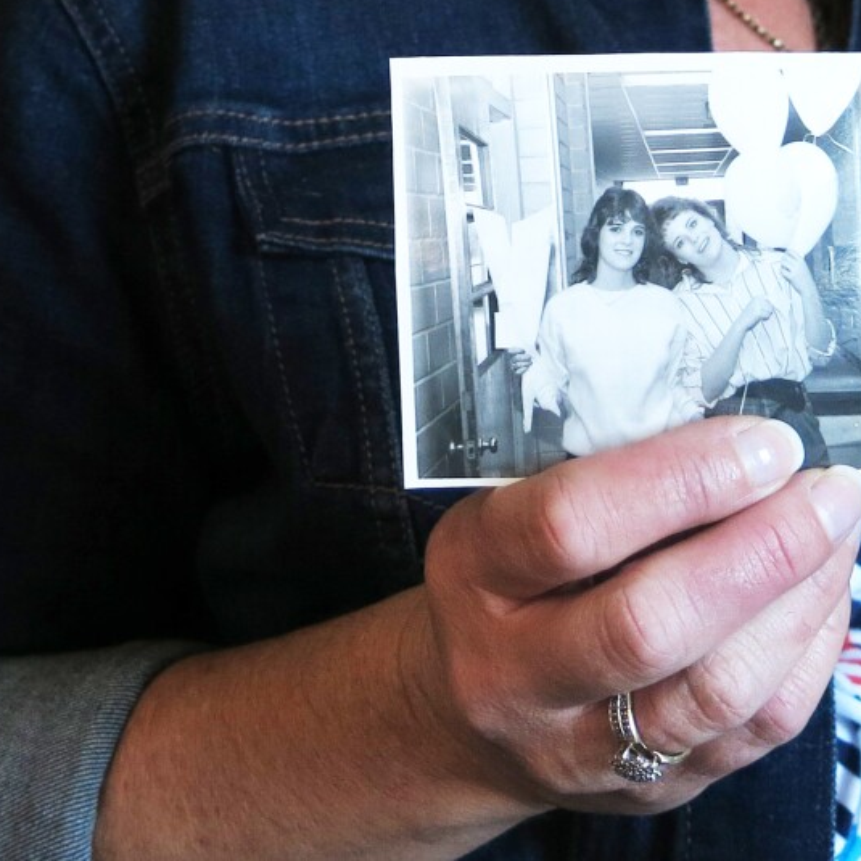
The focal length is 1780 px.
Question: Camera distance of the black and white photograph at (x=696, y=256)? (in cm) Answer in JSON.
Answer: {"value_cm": 37.0}

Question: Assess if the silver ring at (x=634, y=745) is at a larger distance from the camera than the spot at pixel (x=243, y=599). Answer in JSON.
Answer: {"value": false}

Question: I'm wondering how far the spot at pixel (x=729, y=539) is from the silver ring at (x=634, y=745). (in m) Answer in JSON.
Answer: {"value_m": 0.053}

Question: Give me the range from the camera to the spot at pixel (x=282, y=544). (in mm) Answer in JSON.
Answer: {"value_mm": 480}

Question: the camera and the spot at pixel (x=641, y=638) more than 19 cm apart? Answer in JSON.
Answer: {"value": true}

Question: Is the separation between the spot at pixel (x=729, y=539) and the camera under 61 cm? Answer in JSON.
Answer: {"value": true}

